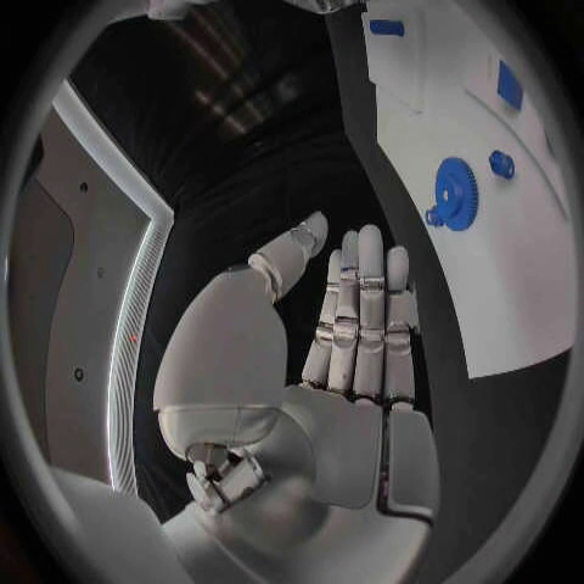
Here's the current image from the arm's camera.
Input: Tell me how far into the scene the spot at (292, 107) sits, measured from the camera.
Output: ~84.7 cm
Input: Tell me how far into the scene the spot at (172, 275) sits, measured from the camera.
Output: ~106.4 cm
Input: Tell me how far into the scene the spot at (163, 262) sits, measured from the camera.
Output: ~117.5 cm
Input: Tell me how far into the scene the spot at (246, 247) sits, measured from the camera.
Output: ~86.1 cm
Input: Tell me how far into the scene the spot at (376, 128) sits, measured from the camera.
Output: ~26.1 cm
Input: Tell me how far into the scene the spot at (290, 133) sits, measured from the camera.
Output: ~96.9 cm
